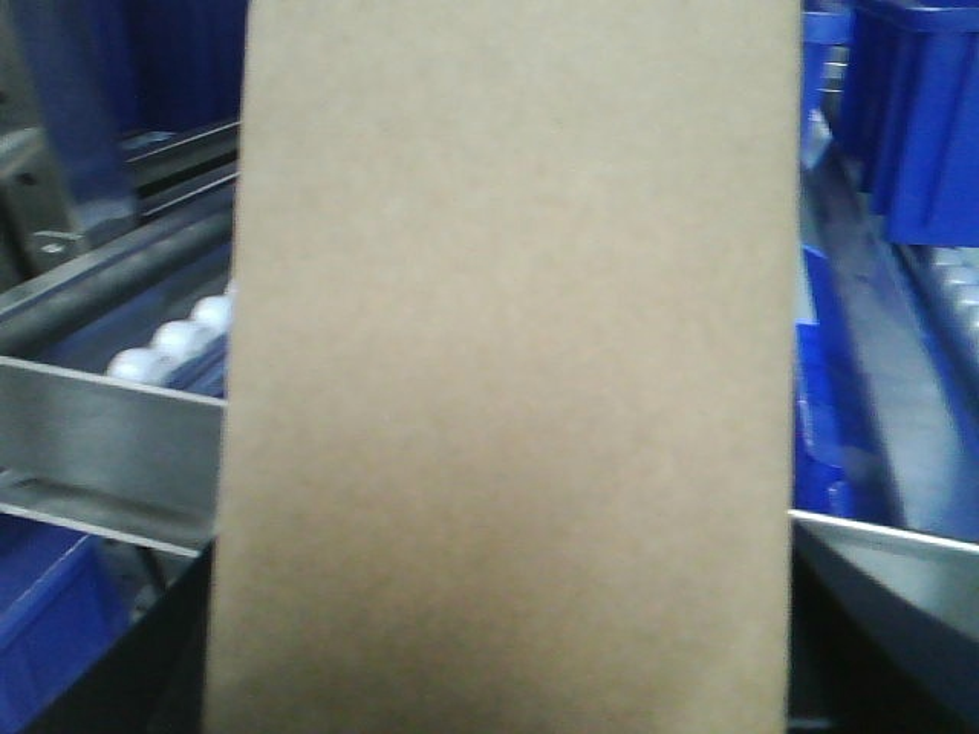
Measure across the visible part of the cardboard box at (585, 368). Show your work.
Physical span ≈ 5.8 cm
Edge pixels: (230, 360), (792, 373)
Apparent span = √((792 - 230)² + (373 - 360)²) = 562 px
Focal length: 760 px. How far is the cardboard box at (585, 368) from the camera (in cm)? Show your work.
Depth = focal length · physical span / apparent span = 760 · 5.8 / 562 = 7.8 cm
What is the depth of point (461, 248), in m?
0.076
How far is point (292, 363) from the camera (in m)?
0.078
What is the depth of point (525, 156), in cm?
7.6
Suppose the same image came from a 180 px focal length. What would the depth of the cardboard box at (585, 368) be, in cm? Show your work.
Depth = focal length · physical span / apparent span = 180 · 5.8 / 562 = 1.9 cm
